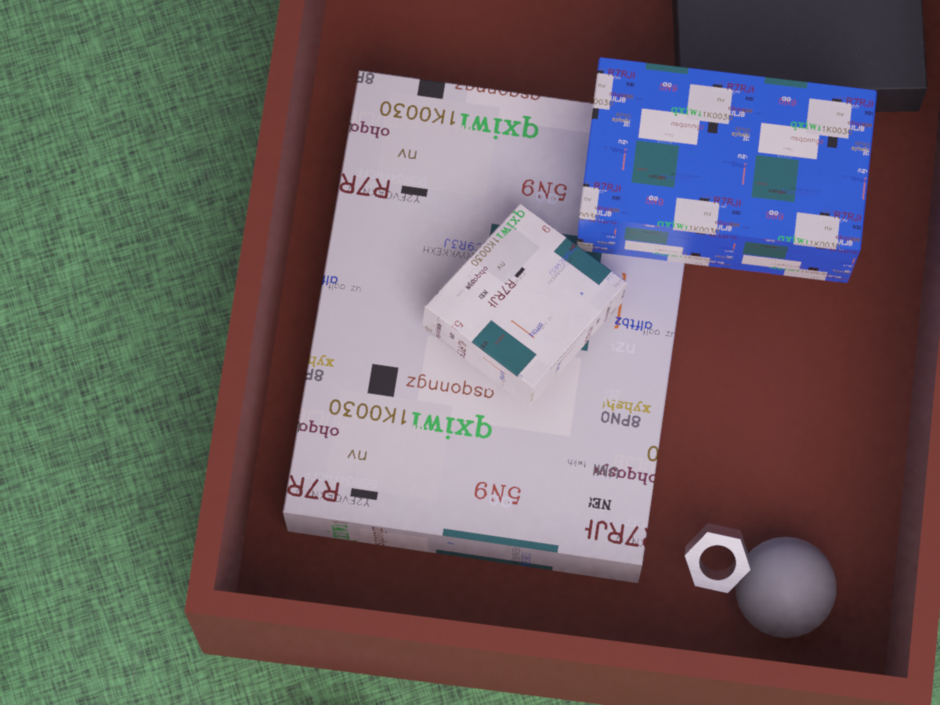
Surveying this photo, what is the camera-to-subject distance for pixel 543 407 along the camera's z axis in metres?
1.829

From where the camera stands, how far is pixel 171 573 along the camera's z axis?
1.857m

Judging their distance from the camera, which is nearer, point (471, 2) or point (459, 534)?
point (459, 534)

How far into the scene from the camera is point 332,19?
194.7 cm

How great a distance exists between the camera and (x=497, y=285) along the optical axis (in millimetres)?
1811

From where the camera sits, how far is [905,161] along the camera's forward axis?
6.303 feet

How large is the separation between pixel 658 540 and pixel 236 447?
0.856 ft

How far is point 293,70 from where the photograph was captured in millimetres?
1814

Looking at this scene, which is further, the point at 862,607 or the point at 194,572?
the point at 862,607

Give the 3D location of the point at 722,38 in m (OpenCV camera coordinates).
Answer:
(0.148, -0.184, 1.900)

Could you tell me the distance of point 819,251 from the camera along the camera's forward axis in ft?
5.889

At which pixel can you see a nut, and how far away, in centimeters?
[717,576], 180.4 centimeters

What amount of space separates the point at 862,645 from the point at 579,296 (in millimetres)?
258

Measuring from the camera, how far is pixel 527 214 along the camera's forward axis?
1831 mm

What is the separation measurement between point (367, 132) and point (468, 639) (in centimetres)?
32.4

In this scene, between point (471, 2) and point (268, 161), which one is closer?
point (268, 161)

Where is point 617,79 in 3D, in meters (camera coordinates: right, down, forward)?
(0.083, -0.153, 1.810)

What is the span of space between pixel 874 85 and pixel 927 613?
1.110ft
